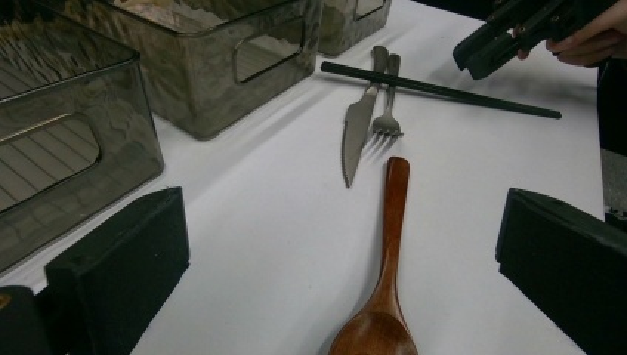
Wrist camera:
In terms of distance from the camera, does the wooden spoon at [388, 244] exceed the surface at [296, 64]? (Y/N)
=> N
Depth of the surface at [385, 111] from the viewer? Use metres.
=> ~0.28 metres
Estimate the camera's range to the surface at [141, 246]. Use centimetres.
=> ~7 centimetres
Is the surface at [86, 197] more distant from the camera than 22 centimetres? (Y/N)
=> N
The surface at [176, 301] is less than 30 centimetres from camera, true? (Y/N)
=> Y
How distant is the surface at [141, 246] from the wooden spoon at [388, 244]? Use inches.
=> ~5 inches
